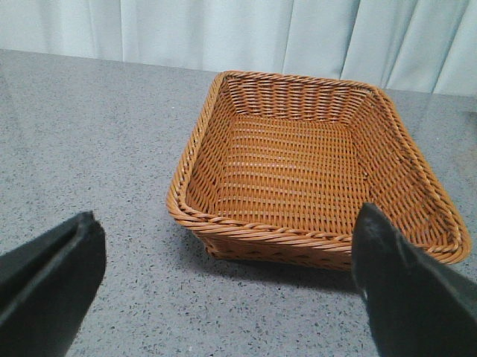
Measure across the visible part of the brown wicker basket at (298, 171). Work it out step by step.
True span ≈ 24.2 cm
Edge pixels: (180, 159), (441, 183)
Span in pixels = √((441 - 180)² + (183 - 159)²) = 262 px
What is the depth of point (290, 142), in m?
0.491
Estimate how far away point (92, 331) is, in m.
0.265
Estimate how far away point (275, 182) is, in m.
0.413
